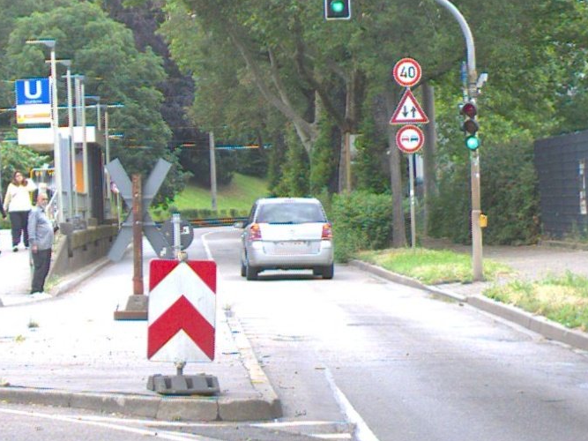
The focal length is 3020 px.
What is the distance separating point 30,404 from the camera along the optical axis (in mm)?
22355

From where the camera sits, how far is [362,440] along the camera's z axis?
1987 cm

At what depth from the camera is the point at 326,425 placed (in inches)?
833

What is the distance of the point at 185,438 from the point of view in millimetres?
19562
